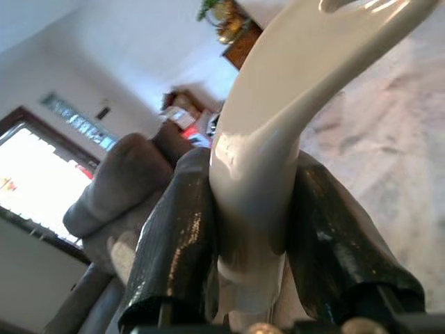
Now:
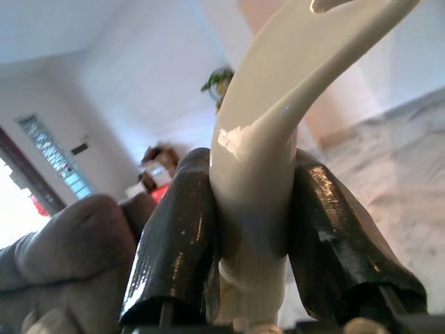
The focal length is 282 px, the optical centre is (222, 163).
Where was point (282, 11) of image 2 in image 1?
moved
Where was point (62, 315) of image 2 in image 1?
[133, 233]
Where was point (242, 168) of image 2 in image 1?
moved
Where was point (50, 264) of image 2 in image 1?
[111, 198]
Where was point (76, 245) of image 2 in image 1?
[126, 177]
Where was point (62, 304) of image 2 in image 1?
[130, 227]
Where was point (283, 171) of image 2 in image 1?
on the gripper
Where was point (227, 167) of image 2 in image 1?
moved
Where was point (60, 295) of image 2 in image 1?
[127, 221]
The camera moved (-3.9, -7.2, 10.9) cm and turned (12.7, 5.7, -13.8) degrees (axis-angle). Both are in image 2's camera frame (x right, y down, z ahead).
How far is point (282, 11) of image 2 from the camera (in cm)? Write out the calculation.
Match in image 1: it moved, so can't triangulate
Depth ≈ 6.8 cm
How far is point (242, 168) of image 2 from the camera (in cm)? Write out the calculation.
Match in image 1: it moved, so can't triangulate
Depth ≈ 6.2 cm
